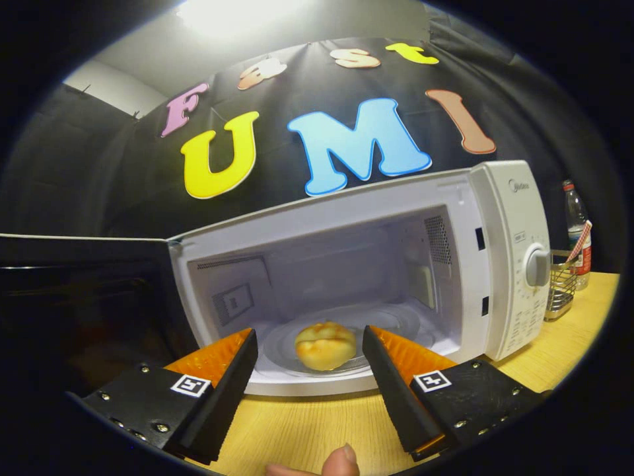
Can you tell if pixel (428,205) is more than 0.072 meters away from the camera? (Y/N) Y.
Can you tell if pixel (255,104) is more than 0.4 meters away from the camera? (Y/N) Y.
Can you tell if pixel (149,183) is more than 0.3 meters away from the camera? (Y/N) Y.
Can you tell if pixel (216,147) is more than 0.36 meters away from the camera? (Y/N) Y.
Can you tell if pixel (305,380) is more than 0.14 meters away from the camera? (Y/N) Y.
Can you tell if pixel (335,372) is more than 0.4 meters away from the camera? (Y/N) N.
